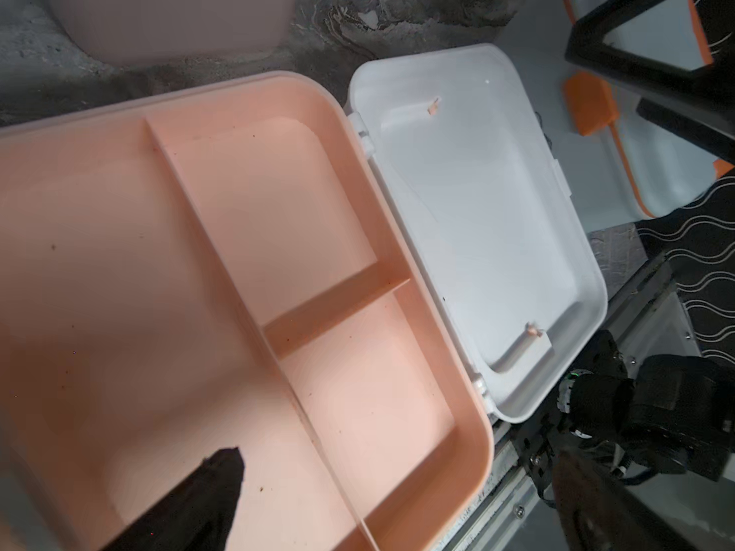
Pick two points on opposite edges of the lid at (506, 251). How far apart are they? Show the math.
True size ≈ 20.8 cm
Edge pixels: (414, 55), (563, 372)
Apparent size = √((563 − 414)² + (372 − 55)²) = 350 px
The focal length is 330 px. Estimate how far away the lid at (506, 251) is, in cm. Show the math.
Distance = focal length × true size / apparent size = 330 × 20.8 / 350 = 19.6 cm
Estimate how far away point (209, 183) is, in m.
0.150
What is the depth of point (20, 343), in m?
0.122
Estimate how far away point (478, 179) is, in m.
0.225
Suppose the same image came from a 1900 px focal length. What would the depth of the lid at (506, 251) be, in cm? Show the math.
Distance = focal length × true size / apparent size = 1900 × 20.8 / 350 = 112.9 cm
